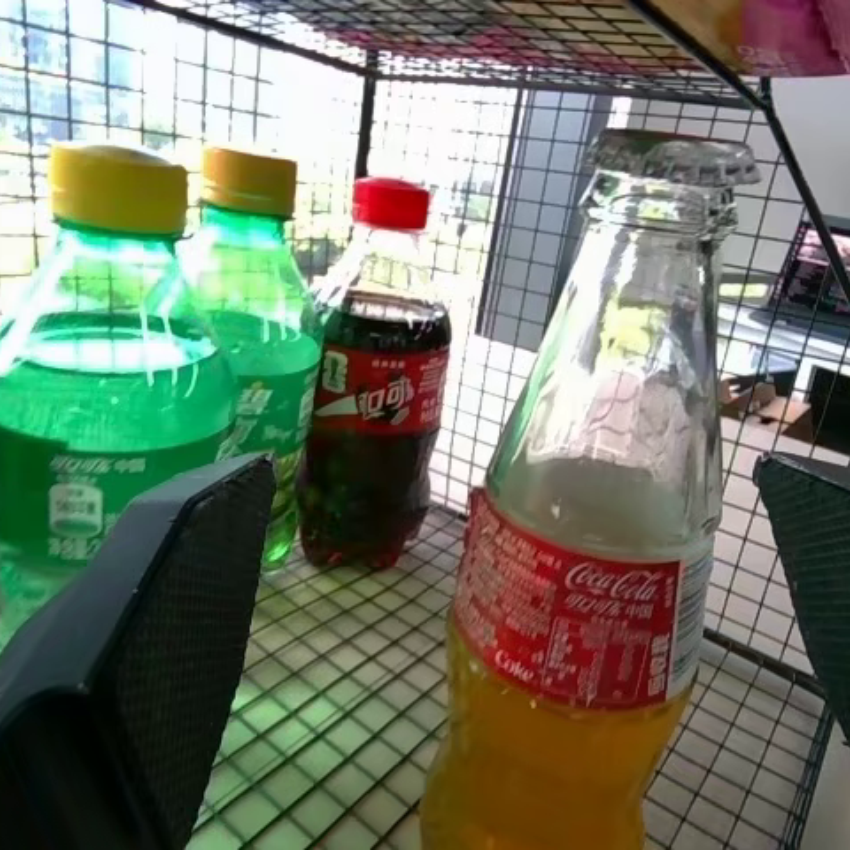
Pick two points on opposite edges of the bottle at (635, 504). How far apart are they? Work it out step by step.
Real span ≈ 5.2 cm
Edges: (484, 481), (720, 517)
Apparent span = √((720 − 484)² + (517 − 481)²) = 239 px
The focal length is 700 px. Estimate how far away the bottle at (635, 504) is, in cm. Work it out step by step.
Distance from the camera = focal length × real span ÷ apparent span = 700 × 5.2 ÷ 239 = 15.2 cm
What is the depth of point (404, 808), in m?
0.206
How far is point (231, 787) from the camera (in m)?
0.205
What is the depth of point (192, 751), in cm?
7.1
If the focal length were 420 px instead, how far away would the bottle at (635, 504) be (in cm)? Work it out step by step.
Distance from the camera = focal length × real span ÷ apparent span = 420 × 5.2 ÷ 239 = 9.1 cm
